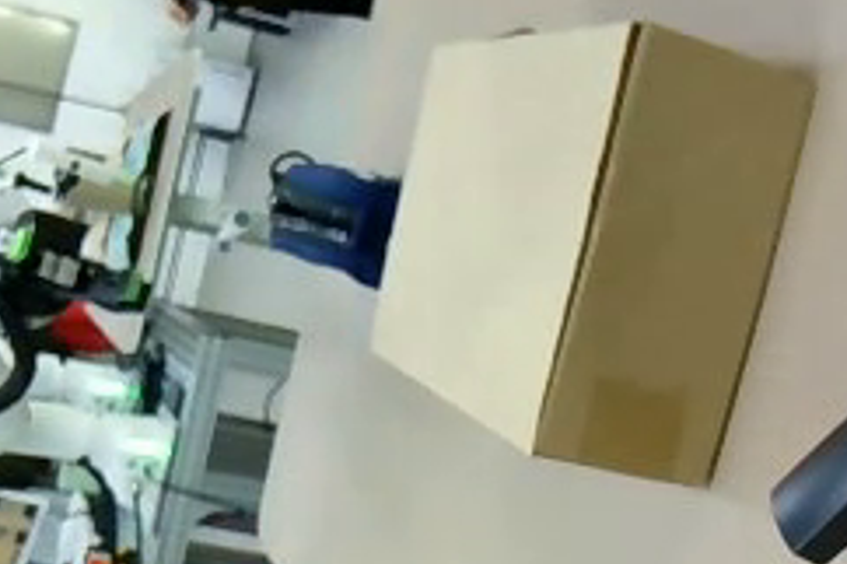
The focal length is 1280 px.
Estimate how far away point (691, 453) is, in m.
0.535
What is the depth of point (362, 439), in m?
0.990
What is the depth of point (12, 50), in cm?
631.3
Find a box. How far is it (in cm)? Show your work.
Location: (596, 173)
Edges: (535, 454), (634, 27)
Size in the image = sqrt((634 - 535)^2 + (454 - 27)^2) = 438 px
Actual size ≈ 18.1 cm
Depth = focal length * actual size / size in the image = 1280 * 18.1 / 438 = 52.9 cm
